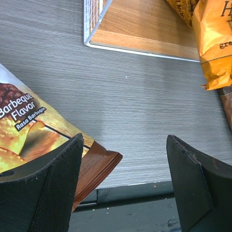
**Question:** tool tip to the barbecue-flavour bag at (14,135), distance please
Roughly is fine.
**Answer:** around 10 centimetres

